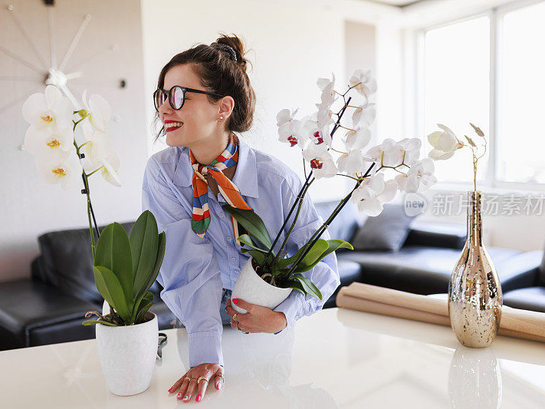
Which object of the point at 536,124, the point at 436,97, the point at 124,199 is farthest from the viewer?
the point at 436,97

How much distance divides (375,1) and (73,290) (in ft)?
12.4

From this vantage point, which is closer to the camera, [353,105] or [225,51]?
[353,105]

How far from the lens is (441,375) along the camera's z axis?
104 centimetres

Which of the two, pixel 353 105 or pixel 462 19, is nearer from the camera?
pixel 353 105

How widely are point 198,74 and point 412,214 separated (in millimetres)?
3660

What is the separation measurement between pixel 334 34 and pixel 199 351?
4.69 meters

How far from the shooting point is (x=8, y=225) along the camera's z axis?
3.50 meters

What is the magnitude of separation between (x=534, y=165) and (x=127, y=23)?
371cm

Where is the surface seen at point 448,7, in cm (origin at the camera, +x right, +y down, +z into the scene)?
(165, -185, 511)

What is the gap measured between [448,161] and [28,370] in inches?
212

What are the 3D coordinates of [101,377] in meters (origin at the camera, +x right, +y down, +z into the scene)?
(-0.33, 0.34, 1.06)

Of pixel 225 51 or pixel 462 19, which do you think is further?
pixel 462 19

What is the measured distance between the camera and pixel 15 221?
3.52 meters

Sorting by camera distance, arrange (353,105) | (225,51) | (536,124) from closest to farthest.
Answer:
(353,105), (225,51), (536,124)

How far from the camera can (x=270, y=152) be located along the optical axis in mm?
4820

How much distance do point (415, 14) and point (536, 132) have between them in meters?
1.62

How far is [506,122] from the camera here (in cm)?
521

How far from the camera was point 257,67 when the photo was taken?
4702 mm

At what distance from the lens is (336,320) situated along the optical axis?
141 centimetres

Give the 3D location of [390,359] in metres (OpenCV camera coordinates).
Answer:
(0.25, 0.32, 1.13)

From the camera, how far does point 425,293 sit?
149 inches

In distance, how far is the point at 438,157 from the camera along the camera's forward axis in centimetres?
112
